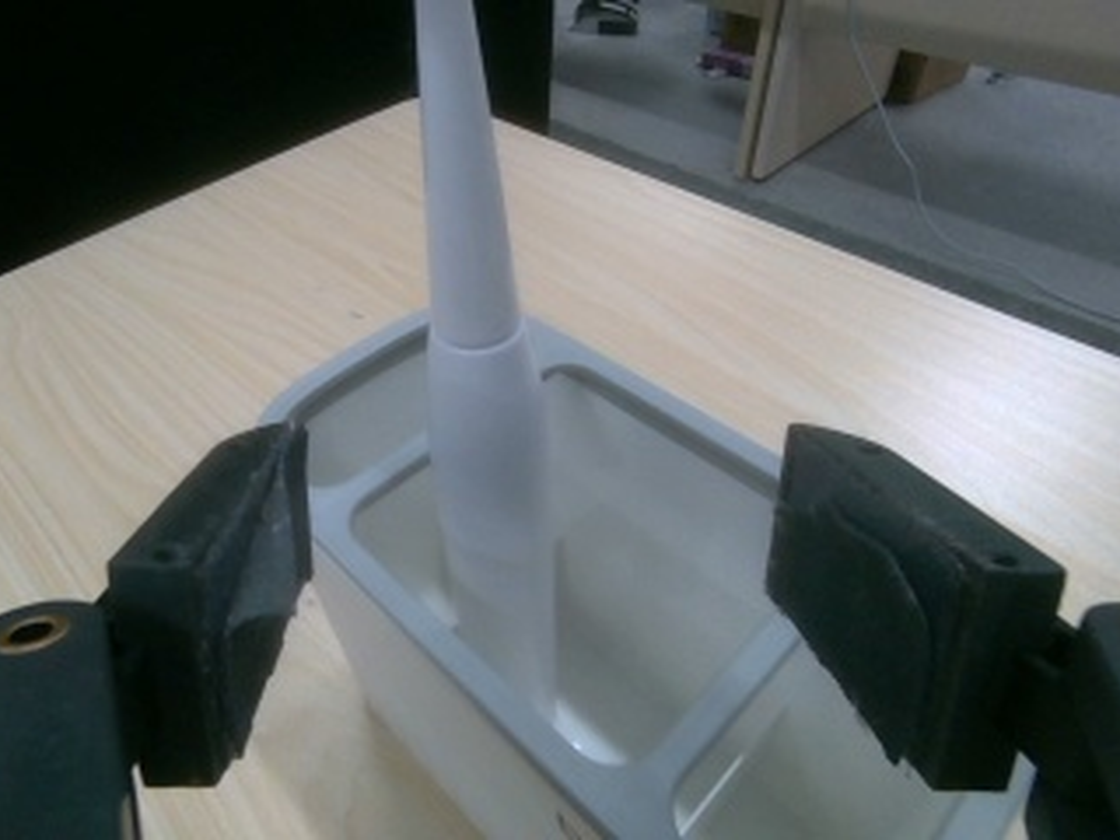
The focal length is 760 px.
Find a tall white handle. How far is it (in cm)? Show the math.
Location: (484, 351)
Endpoints: (430, 362), (531, 355)
Apparent size = sqrt((531 - 430)^2 + (362 - 355)^2) = 101 px
Real size: about 1.7 cm
Depth = focal length * real size / apparent size = 760 * 1.7 / 101 = 12.8 cm
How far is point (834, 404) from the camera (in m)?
0.316
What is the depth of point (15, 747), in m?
0.052
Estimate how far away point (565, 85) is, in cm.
228.1
